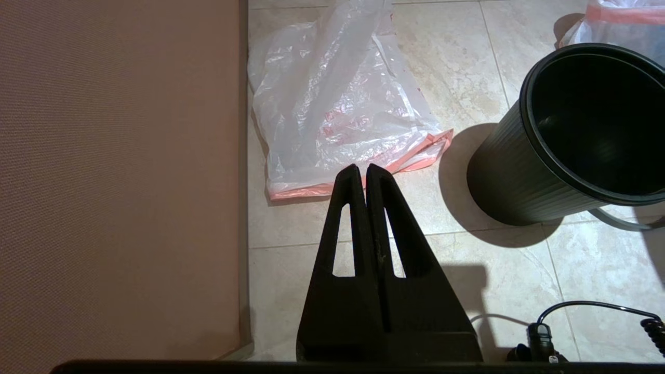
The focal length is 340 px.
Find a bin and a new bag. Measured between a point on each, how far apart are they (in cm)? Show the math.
Bin: at (587, 130), depth ~ 62.4 cm
New bag: at (337, 103), depth ~ 72.1 cm
Difference in the image plane ~ 46.8 cm
Depth difference = 72.1 - 62.4 = 9.7 cm
Distance = sqrt(difference in the image plane**2 + depth difference**2) = sqrt(46.8**2 + 9.7**2) = 47.8 cm
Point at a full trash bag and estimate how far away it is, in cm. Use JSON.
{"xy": [623, 21], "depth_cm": 71.5}
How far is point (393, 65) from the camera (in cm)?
79.1
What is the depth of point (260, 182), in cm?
71.2
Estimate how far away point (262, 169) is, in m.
0.72
